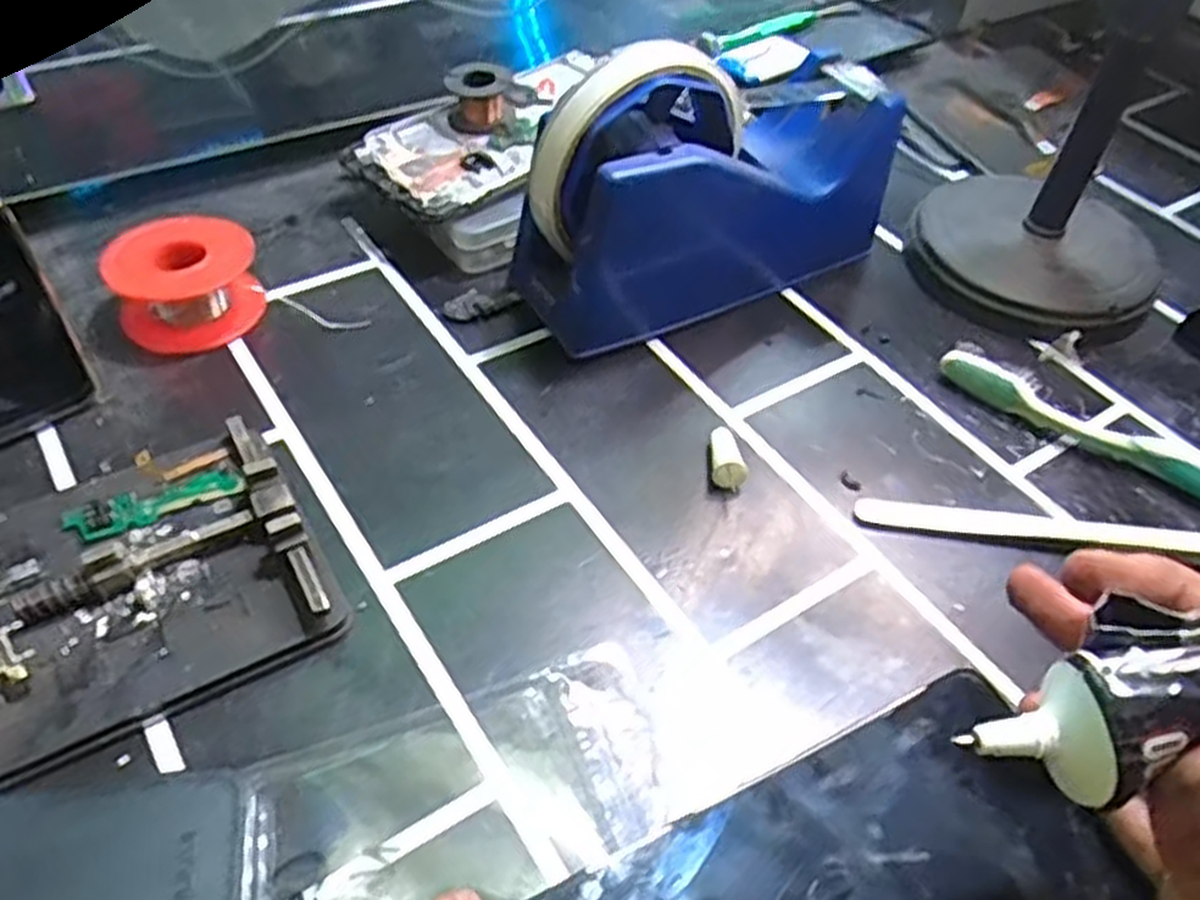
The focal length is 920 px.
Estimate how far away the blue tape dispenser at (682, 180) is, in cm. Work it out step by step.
Endpoints: (524, 197), (884, 197)
Physical span ≈ 14.2 cm
Span in the image = 884 - 524 = 360 px
Depth = focal length × physical span / span in the image = 920 × 14.2 / 360 = 36.3 cm
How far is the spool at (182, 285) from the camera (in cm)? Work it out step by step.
Endpoints: (104, 284), (261, 284)
Physical span ≈ 6.1 cm
Span in the image = 261 - 104 = 157 px
Depth = focal length × physical span / span in the image = 920 × 6.1 / 157 = 35.7 cm
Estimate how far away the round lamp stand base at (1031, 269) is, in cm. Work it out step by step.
Endpoints: (909, 220), (1157, 295)
Physical span ≈ 11.5 cm
Span in the image = √((1157 - 909)² + (295 - 220)²) = 259 px
Depth = focal length × physical span / span in the image = 920 × 11.5 / 259 = 40.8 cm
